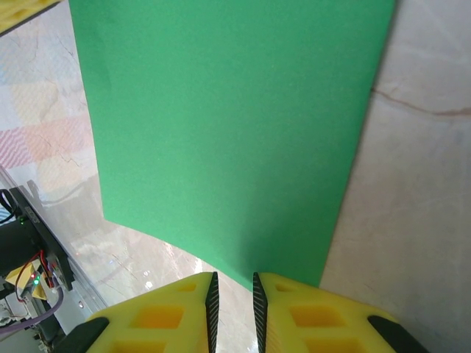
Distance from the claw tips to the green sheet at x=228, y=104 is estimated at 0.057 meters.
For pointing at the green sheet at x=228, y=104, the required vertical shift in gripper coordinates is up.
